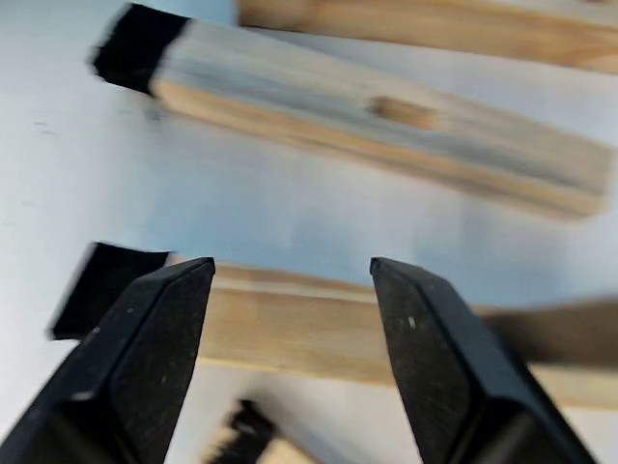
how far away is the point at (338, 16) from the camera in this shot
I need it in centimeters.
15
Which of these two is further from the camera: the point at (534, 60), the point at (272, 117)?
point at (534, 60)
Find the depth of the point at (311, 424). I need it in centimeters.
12
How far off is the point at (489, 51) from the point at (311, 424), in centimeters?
21
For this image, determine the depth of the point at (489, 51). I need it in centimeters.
16
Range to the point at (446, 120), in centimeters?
13
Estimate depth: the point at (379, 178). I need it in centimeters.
15
